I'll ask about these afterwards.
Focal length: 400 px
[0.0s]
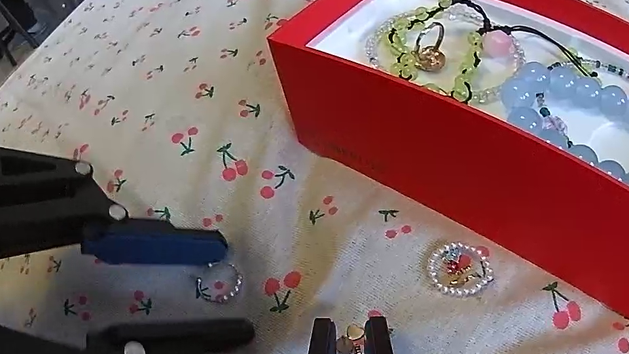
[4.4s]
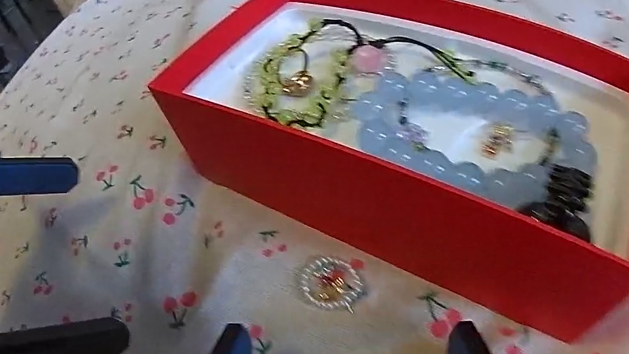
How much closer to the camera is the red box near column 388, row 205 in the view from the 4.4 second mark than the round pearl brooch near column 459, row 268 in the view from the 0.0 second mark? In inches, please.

0.9 in.

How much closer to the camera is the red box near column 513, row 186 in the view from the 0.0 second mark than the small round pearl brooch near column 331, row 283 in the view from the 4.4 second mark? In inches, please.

1.3 in.

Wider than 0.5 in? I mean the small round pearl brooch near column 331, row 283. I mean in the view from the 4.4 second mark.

Yes.

